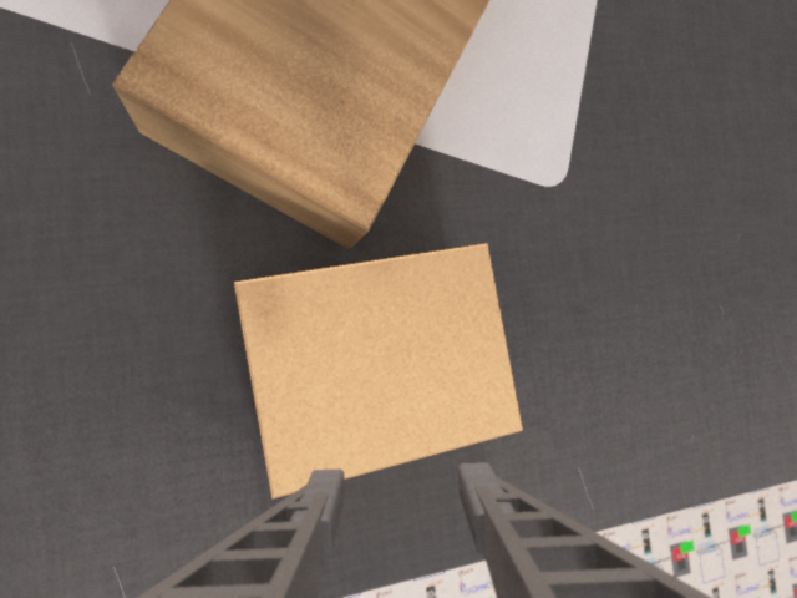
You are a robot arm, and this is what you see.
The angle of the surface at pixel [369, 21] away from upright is 90°.
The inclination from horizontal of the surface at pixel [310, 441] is 0°.
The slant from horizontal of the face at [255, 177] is 90°.
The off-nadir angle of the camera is 16°.
